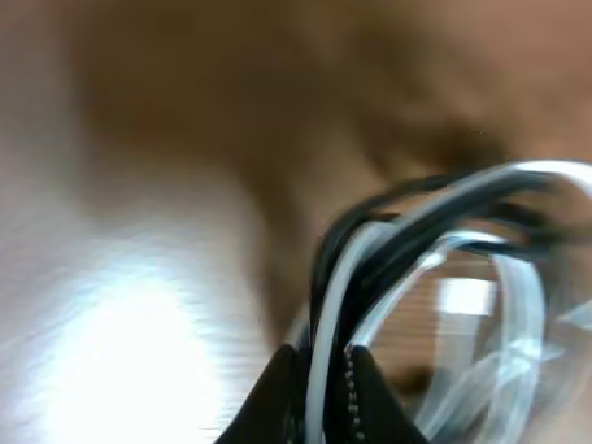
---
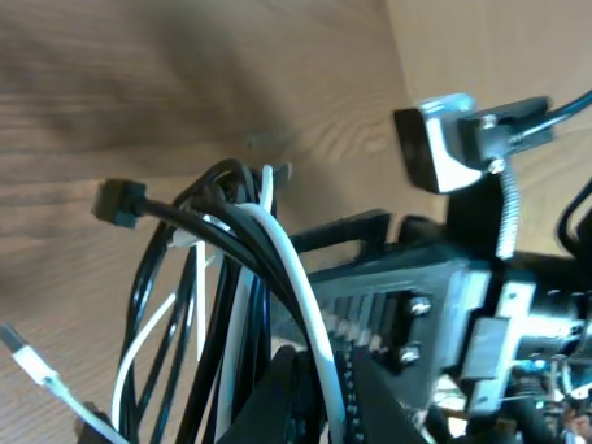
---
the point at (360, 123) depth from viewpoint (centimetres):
65.3
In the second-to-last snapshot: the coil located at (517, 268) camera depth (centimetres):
18.3
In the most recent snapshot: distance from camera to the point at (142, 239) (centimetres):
31.7
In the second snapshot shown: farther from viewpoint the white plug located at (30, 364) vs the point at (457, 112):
white plug located at (30, 364)
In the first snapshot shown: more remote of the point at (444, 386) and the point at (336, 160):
point at (444, 386)
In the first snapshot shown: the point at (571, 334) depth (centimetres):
21.2
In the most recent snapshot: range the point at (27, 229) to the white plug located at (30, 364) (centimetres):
7.7
